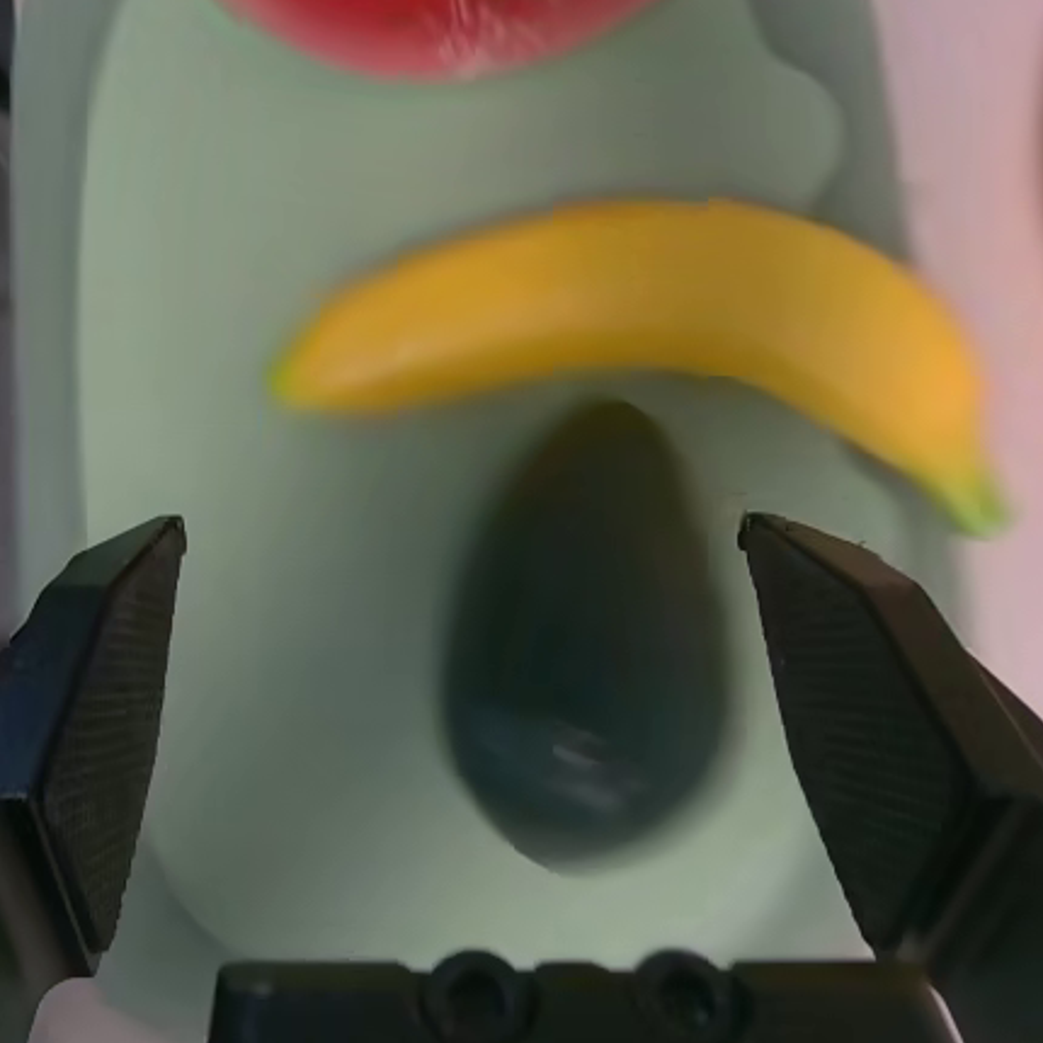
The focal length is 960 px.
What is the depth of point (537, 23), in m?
0.224
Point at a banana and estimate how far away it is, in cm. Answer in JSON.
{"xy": [755, 297], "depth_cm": 19.4}
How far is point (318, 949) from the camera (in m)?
0.215
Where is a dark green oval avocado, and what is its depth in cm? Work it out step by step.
Position in the image: (583, 711)
Endpoints: (562, 426), (597, 854)
Apparent size = sqrt((597 - 562)^2 + (854 - 426)^2) = 429 px
True size: about 9.6 cm
Distance from the camera = focal length * true size / apparent size = 960 * 9.6 / 429 = 21.5 cm
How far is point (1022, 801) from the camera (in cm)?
7.5
